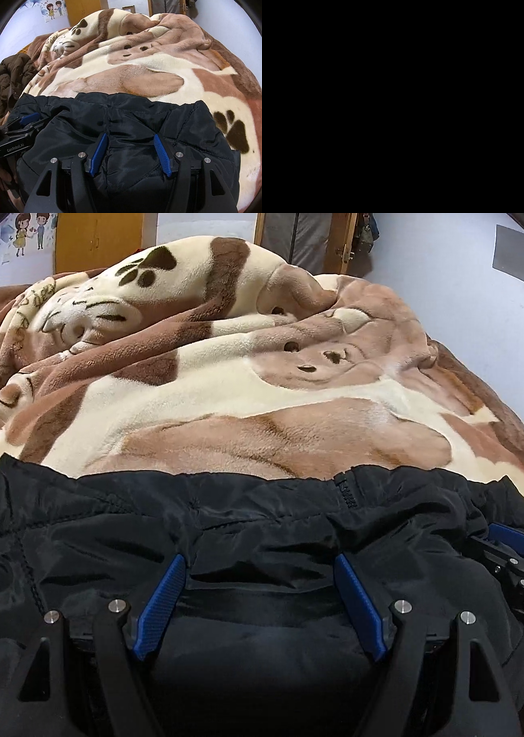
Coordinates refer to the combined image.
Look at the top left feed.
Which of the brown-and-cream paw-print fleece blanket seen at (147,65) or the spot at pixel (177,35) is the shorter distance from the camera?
brown-and-cream paw-print fleece blanket seen at (147,65)
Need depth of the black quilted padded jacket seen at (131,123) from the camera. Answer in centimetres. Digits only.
12.7
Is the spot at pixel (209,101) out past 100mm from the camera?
Yes
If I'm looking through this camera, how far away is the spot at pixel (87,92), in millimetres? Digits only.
233
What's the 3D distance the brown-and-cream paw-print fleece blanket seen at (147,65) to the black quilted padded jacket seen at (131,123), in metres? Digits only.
0.185
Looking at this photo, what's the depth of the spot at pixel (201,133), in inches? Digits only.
4.0
